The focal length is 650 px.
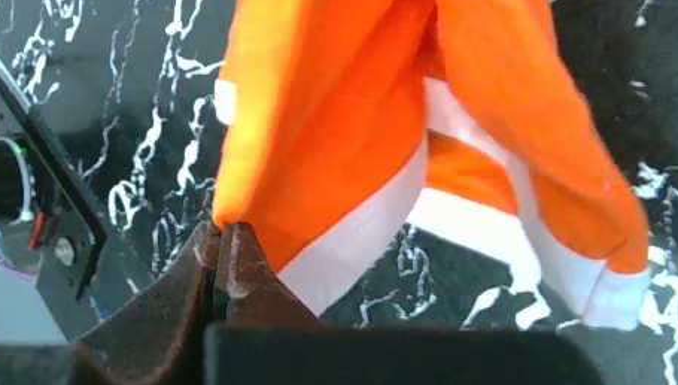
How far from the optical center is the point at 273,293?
0.098m

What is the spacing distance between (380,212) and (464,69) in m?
0.049

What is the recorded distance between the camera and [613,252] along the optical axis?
0.556 ft

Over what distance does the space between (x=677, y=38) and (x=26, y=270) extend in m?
0.474

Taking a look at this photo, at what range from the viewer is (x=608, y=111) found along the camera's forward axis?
20.4 centimetres

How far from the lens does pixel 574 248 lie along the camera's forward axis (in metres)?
0.176

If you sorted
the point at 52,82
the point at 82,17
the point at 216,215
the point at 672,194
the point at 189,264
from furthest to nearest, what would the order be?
1. the point at 52,82
2. the point at 82,17
3. the point at 672,194
4. the point at 216,215
5. the point at 189,264

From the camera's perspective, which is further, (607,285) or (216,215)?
(607,285)

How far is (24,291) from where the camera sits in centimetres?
50.9

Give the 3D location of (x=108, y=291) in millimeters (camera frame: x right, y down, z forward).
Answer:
(-154, 66, 419)

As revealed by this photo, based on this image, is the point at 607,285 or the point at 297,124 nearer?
the point at 297,124

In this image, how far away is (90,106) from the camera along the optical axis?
0.394 meters

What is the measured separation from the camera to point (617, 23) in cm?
19.8

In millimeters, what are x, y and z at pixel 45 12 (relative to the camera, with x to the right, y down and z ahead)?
(-199, -122, 412)

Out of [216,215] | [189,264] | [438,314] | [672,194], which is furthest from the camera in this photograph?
[438,314]

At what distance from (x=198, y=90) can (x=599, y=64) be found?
0.629ft

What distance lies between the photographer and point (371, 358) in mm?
34

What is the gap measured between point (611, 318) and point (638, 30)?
0.082 meters

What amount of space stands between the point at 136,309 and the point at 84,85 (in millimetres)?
343

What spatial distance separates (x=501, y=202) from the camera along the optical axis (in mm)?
219

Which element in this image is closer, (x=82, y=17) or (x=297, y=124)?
(x=297, y=124)

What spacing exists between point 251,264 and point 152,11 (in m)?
0.266

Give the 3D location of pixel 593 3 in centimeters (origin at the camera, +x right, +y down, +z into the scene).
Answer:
(7.5, -5.7, 20.1)
